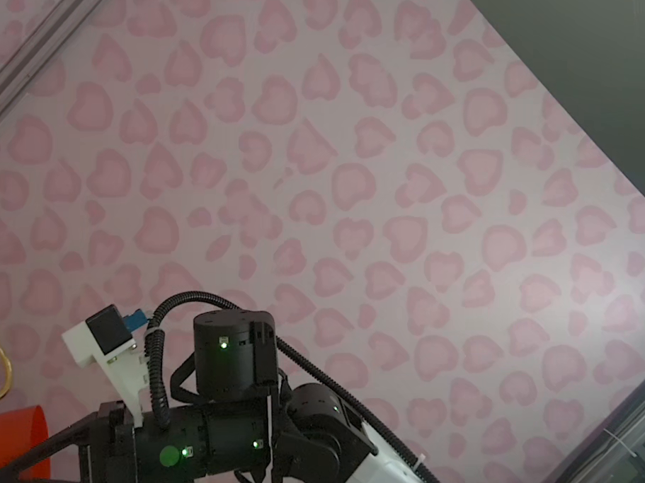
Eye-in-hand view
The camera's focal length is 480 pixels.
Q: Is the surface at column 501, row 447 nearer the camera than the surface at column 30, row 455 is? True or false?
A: false
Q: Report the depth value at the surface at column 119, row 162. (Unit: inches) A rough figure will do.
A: 28 inches
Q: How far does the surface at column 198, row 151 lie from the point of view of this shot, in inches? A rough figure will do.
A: 29 inches
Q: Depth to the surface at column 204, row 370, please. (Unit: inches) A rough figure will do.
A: 15 inches
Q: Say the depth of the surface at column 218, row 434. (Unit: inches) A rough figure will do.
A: 15 inches
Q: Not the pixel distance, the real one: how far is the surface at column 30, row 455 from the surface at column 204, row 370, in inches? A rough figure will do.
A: 6 inches
